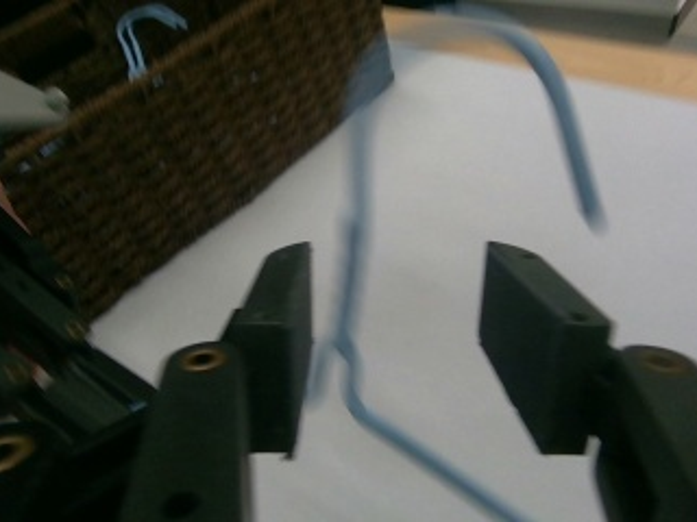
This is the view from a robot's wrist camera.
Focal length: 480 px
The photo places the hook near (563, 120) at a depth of 13.6 inches.
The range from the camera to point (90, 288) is 12.3 inches.
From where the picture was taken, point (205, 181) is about 13.3 inches away.
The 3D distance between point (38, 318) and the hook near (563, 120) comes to 13.6 inches.
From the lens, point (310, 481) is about 9.0 inches away.
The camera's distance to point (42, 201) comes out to 10.6 inches.
